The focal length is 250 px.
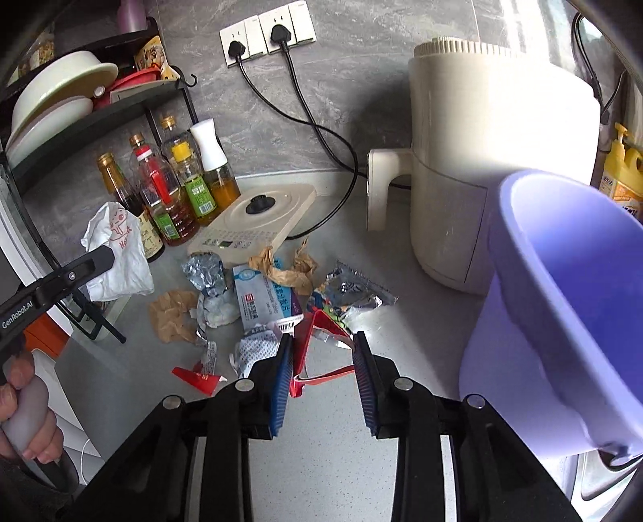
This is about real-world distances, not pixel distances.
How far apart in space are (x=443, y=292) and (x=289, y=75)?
415 millimetres

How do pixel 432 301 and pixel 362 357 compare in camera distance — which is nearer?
pixel 362 357

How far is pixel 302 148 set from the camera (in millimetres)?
423

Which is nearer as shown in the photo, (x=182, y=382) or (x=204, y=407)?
(x=204, y=407)

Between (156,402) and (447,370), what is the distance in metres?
0.317

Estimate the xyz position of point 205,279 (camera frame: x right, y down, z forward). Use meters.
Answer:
(-0.144, 0.005, 0.284)

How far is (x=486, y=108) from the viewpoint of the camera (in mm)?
115

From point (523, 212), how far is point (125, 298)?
0.551m

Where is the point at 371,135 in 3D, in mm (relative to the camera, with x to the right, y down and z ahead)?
(85, -240, 367)

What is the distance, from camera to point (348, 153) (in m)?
0.405

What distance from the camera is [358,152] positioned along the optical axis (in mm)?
398

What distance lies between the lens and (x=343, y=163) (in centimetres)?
42.1

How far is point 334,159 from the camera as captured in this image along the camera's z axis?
0.408 metres

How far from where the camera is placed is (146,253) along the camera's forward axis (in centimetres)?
41.2

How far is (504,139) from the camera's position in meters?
0.123

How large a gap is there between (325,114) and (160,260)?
0.422m

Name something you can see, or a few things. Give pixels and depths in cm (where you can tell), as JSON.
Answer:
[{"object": "folded red wrapper", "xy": [303, 347]}, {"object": "flat cream cooker", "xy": [257, 224], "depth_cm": 38.0}, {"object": "purple bucket", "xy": [563, 304]}, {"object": "cream air fryer", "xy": [498, 152], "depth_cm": 13.2}, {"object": "black shelf", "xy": [80, 117]}, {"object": "blue-white pouch", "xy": [265, 297], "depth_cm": 26.5}]

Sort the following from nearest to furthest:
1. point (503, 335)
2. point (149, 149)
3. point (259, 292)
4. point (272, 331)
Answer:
point (503, 335) < point (272, 331) < point (259, 292) < point (149, 149)
